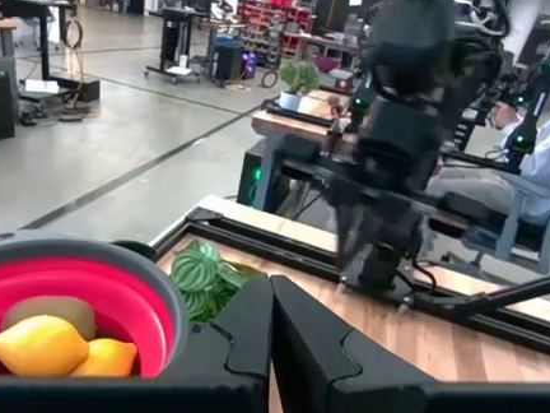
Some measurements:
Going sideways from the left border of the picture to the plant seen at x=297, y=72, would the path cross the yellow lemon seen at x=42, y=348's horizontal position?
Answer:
yes
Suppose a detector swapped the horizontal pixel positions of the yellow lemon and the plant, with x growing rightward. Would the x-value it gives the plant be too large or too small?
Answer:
too small
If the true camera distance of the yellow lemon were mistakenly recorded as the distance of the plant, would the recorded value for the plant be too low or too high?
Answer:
too low
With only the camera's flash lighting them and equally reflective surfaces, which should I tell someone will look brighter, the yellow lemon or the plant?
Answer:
the yellow lemon
